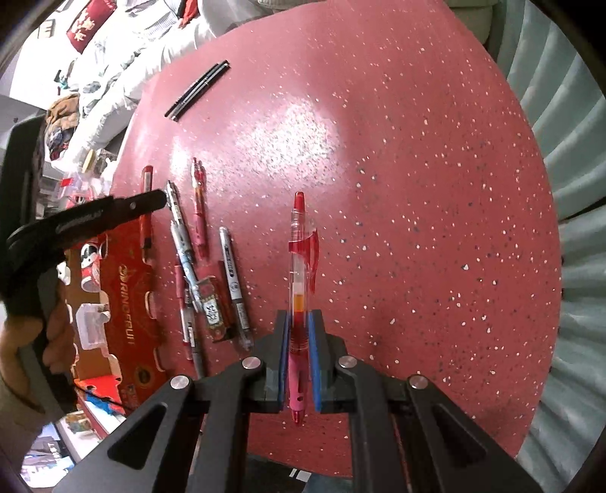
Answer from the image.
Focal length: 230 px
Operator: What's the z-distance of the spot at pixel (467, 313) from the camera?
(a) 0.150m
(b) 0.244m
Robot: (a) 0.150m
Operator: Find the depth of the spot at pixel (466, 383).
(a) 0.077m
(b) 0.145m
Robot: (b) 0.145m
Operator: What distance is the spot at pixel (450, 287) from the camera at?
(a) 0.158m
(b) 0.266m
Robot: (a) 0.158m
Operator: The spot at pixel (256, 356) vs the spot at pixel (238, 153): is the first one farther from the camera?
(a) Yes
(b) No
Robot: (b) No
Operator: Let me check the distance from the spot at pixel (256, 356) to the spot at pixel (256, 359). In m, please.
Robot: 0.006m
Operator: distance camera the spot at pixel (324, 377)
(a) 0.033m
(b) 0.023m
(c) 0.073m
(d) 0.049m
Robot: (c) 0.073m
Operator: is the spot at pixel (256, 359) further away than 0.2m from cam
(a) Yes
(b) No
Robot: (b) No
